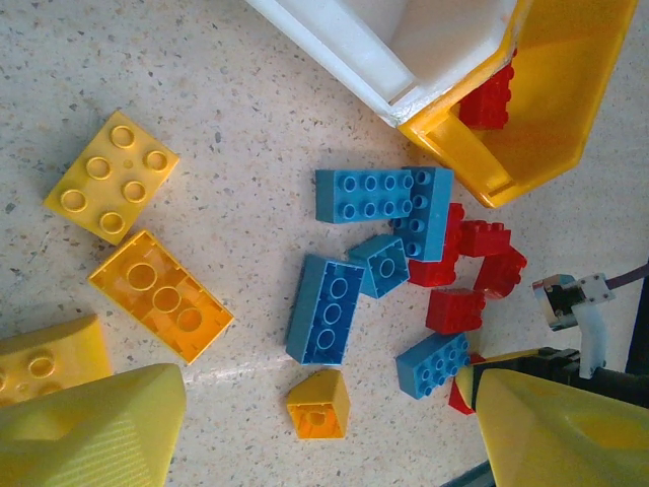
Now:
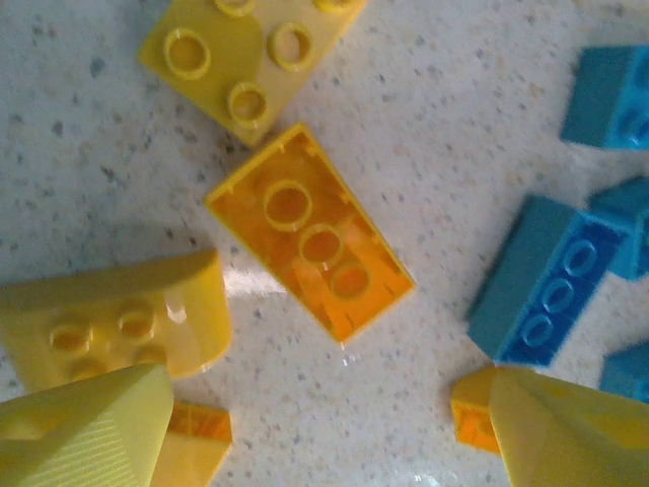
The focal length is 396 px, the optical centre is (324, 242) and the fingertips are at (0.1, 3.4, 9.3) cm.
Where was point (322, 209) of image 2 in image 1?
[164, 276]
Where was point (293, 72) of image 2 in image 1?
[137, 203]
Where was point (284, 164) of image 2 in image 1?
[137, 252]
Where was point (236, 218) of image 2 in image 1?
[109, 288]
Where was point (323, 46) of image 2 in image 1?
[154, 188]
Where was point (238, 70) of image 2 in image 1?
[105, 205]
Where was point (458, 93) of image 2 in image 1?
[246, 201]
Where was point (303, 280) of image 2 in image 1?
[158, 323]
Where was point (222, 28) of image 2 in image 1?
[94, 187]
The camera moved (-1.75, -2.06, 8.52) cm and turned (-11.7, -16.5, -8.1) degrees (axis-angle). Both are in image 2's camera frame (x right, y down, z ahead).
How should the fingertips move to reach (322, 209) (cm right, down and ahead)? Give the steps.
In image 1: (164, 276)
Lens distortion: small
Without the rotation = (164, 276) rotated by (11.7, 16.5, 8.1) degrees = (288, 181)
Parallax in x = 288 - 322 = -34 px
Pixels from centre = 288 - 324 = -36 px
Depth = (focal length * move right - pixels from centre * move ahead) / parallax = (396 * (-1.75) - (-36) * 8.52) / (-34) = (-693 - (-306.72)) / (-34) = -386.28 / (-34) = 11.4 cm
Right of the camera = (x - centre x) * depth / focal length = (322 - 324) * 11.4 / 396 = -0.1 cm
Down from the camera = (y - centre y) * depth / focal length = (209 - 242) * 11.4 / 396 = -0.9 cm
From the fingertips = (right, down, depth) - fingertips = (-0.1, -0.9, 11.4) - (0.1, 3.4, 9.3) = (-0.2, -4.3, 2.1) cm
Between the fingers? no
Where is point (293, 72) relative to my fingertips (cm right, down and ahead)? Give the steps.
In image 1: (137, 203)
Lens distortion: small
Without the rotation = (137, 203) rotated by (11.7, 16.5, 8.1) degrees = (270, 108)
Parallax in y = 108 - 72 = 36 px
Pixels from centre = 108 - 242 = -134 px
Depth = (focal length * move down - pixels from centre * move ahead) / parallax = (396 * (-2.06) - (-134) * 8.52) / 36 = (-815.76 - (-1141.68)) / 36 = 325.92 / 36 = 9.1 cm
Right of the camera = (x - centre x) * depth / focal length = (293 - 324) * 9.1 / 396 = -0.7 cm
Down from the camera = (y - centre y) * depth / focal length = (72 - 242) * 9.1 / 396 = -3.9 cm
From the fingertips = (right, down, depth) - fingertips = (-0.7, -3.9, 9.1) - (0.1, 3.4, 9.3) = (-0.8, -7.3, -0.2) cm
Between the fingers? no
